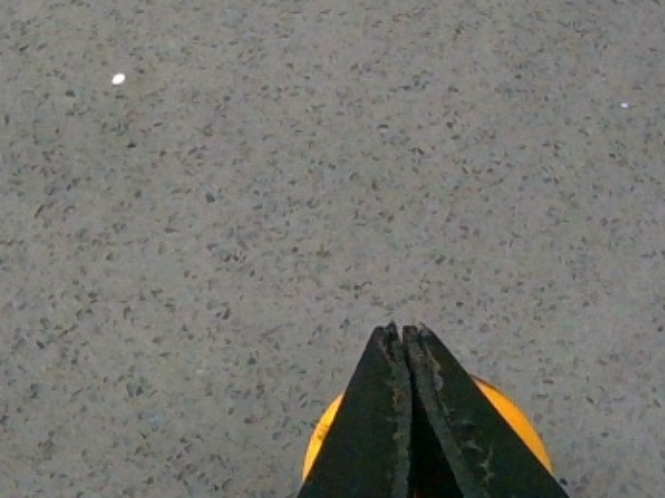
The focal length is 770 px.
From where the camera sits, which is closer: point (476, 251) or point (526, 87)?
point (476, 251)

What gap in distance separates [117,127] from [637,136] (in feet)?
0.579

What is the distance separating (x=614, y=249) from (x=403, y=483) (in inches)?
7.33

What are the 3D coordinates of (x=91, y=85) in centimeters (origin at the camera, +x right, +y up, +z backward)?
(-8.2, 5.6, -25.3)

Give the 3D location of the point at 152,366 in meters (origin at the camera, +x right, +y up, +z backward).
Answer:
(-0.048, -0.031, -0.206)

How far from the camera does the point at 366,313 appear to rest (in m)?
0.220

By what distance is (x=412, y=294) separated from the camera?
22.4 cm

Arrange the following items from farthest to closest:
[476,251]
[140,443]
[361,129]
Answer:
[361,129] > [476,251] > [140,443]

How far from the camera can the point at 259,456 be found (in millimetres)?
197

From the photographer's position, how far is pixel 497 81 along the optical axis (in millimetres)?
271

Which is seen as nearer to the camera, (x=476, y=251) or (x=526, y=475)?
(x=526, y=475)

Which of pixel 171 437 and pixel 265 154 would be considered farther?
pixel 265 154

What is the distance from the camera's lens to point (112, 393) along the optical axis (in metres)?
0.201

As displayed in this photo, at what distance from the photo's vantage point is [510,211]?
24.2 centimetres

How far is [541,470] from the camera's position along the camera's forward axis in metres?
0.074

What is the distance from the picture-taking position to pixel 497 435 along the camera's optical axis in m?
0.078

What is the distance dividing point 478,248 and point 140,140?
0.112 meters

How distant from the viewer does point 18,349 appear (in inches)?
8.04

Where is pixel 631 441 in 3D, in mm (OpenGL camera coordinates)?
(79, -51, -208)

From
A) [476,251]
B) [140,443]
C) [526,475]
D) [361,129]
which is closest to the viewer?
[526,475]

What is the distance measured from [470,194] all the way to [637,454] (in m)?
0.088

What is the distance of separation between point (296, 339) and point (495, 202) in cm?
8.0

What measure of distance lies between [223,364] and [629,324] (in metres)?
0.117
